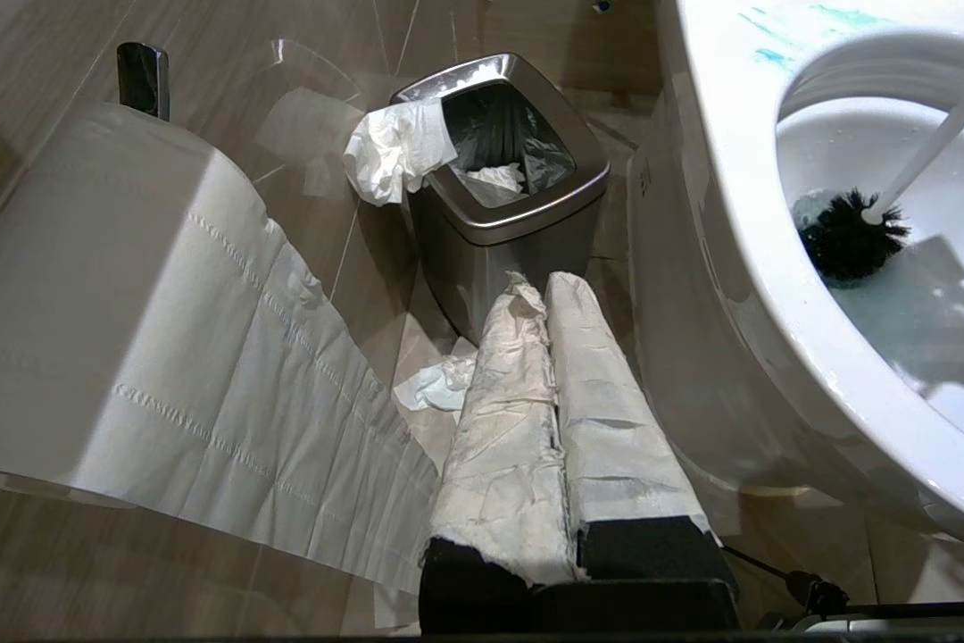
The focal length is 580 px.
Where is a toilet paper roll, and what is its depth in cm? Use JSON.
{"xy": [84, 295], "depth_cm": 15.0}
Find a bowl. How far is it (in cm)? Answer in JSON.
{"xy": [718, 179], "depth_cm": 42.0}
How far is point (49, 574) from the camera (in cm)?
24.2
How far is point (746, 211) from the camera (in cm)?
40.2
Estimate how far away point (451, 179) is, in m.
0.587
